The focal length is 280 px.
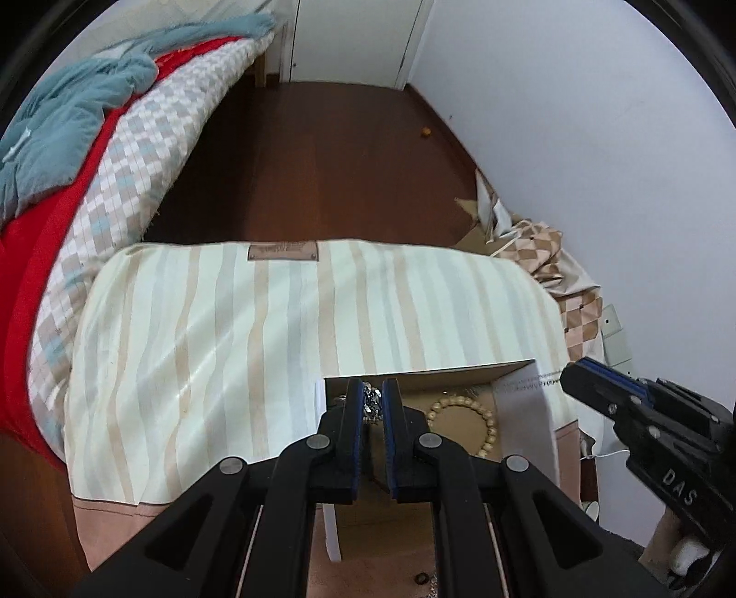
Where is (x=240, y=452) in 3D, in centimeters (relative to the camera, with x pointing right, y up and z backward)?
(-10.5, -11.4, -19.1)

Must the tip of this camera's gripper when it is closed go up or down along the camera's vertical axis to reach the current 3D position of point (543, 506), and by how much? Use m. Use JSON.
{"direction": "down", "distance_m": 0.017}

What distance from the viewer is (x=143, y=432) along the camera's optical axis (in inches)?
6.70

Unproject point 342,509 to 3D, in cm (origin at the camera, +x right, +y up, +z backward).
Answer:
(-2.3, -16.2, -18.9)

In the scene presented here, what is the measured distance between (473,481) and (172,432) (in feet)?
0.744

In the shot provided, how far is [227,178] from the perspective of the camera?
3.026ft

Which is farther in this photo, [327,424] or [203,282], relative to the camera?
[203,282]

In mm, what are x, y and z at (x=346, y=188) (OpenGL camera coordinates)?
(-90, 475, -1013)

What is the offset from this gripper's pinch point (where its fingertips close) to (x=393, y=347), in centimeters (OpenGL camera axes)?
(2.2, 0.2, -13.4)

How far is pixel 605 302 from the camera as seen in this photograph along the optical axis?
0.631 metres

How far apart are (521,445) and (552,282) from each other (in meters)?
0.569

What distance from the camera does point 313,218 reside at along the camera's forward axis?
913 mm

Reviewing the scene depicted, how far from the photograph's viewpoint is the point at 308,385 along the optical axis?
0.754ft

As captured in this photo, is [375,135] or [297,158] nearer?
[297,158]

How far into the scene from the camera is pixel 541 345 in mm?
297

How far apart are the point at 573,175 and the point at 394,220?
2.202 ft

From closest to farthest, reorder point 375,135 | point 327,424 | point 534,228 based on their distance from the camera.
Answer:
point 327,424, point 534,228, point 375,135

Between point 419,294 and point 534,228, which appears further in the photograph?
point 534,228

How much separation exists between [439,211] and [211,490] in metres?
1.148

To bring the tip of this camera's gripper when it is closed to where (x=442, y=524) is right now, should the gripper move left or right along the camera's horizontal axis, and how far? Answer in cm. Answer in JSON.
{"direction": "right", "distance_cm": 1.7}

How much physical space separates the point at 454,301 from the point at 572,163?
2.721 feet

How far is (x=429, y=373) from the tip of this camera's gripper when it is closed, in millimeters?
70

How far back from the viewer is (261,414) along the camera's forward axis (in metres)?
0.208

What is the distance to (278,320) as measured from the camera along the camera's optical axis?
244 mm

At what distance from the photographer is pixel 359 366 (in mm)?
249

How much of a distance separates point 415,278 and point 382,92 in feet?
6.618

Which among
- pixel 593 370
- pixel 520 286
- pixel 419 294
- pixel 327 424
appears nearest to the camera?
pixel 327 424
